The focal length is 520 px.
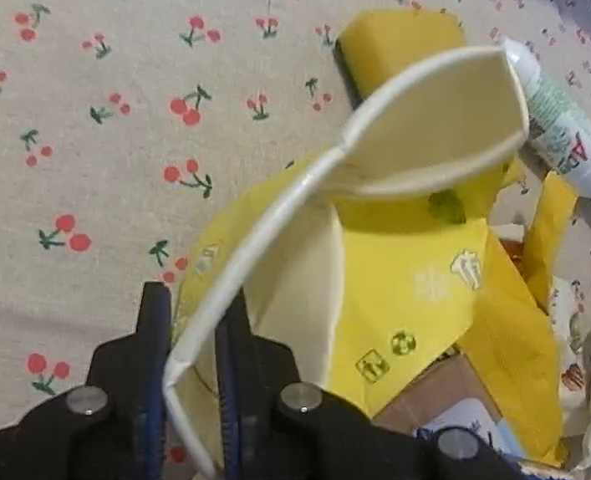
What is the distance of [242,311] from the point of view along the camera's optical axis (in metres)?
0.10

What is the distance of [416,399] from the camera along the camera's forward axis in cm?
14.0

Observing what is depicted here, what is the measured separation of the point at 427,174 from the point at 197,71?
10.0cm

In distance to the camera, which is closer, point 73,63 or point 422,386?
point 422,386

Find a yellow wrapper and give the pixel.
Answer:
[397,298]

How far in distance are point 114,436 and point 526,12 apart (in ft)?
1.20

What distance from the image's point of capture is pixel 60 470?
0.201 feet

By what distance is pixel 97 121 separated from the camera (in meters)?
0.17

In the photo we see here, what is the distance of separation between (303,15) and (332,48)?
20 millimetres

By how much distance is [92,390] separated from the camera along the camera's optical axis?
0.08 meters

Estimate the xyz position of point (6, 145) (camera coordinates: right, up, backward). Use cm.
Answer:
(-9.9, 3.1, -15.5)

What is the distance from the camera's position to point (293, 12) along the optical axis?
21.8 cm

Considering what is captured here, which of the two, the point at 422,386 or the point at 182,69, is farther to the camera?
the point at 182,69

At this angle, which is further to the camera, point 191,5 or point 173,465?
point 191,5

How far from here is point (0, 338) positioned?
0.456 ft

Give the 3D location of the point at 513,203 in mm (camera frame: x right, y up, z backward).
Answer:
(114, 15, -251)

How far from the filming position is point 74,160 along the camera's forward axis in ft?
0.53

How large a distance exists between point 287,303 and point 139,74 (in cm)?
11.3

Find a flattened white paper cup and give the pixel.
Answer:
(347,181)
